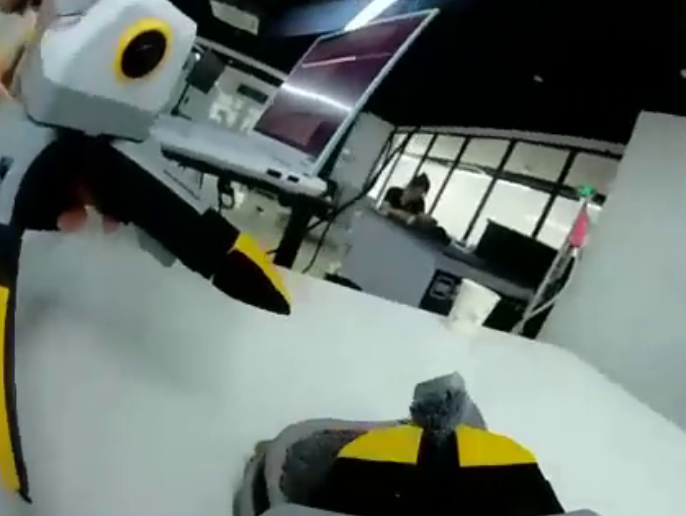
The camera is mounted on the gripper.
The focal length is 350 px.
<question>What depth does the camera see the laptop near 326,79 at?
(1) 93 centimetres (2) 193 centimetres (3) 22 centimetres (4) 45 centimetres</question>
<answer>(4) 45 centimetres</answer>
<question>Which is farther from the spot the photo was taken from, point 624,382 or point 236,357?
(1) point 624,382 (2) point 236,357</question>
<answer>(1) point 624,382</answer>
<question>Find the distance between point 141,251 and the camera.
(1) 34 centimetres (2) 11 centimetres (3) 19 centimetres (4) 60 centimetres</question>
<answer>(1) 34 centimetres</answer>
<question>Estimate how far from the lens point 431,166 is.
(1) 141 centimetres (2) 282 centimetres (3) 563 centimetres</question>
<answer>(3) 563 centimetres</answer>
